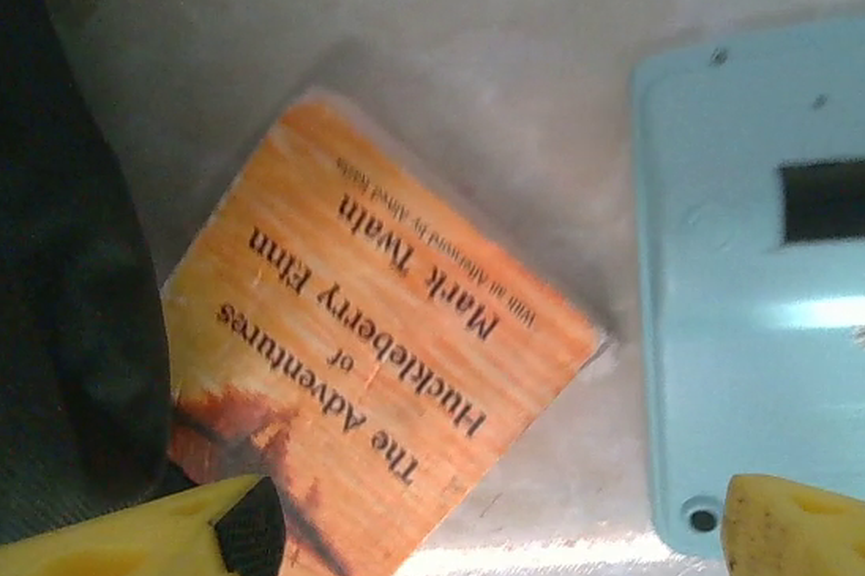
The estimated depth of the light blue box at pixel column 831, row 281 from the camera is 14.4 cm.
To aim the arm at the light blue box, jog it 7.7 cm right and 0.8 cm up.
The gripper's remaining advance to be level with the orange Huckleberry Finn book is 7.8 cm.
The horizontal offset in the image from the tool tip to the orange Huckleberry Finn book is 3.6 cm left.
